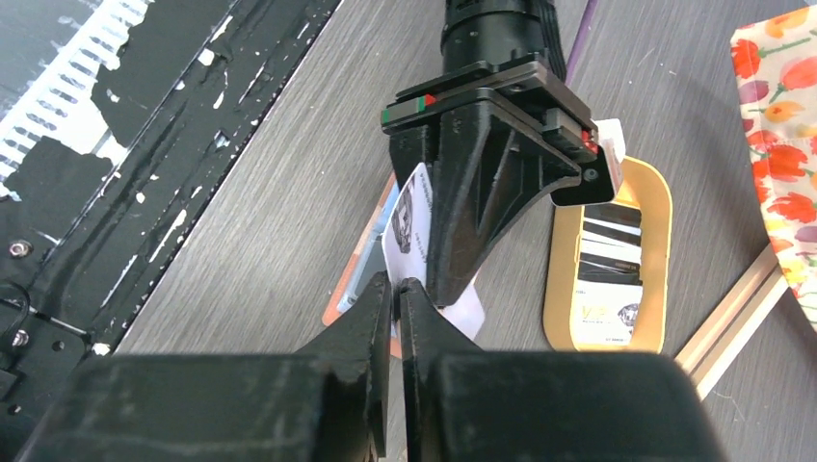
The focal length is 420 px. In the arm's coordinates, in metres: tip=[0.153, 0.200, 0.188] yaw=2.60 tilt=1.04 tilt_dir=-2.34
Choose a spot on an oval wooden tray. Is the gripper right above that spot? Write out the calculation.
Oval wooden tray: at (660, 241)
Going straight down, the gripper lands at: (313, 288)
Offset right in the picture: about 0.306 m
Offset up in the picture: about 0.042 m
Picture right, in the arm's axes = (cos(yaw), sin(yaw)) = (cos(2.60), sin(2.60)) = (-0.857, 0.516)
Picture up, in the arm's axes = (-sin(yaw), cos(yaw)) = (-0.516, -0.857)
Move = offset right * picture right + offset up * picture up = 0.306 * (-0.857, 0.516) + 0.042 * (-0.516, -0.857) = (-0.284, 0.122) m
New position = tip + move = (0.153, 0.200) + (-0.284, 0.122) = (-0.131, 0.322) m
Distance to move = sqrt((-0.284)^2 + 0.122^2) = 0.309 m
Lined up (within 0.02 m)? 0.309 >= 0.02, so no
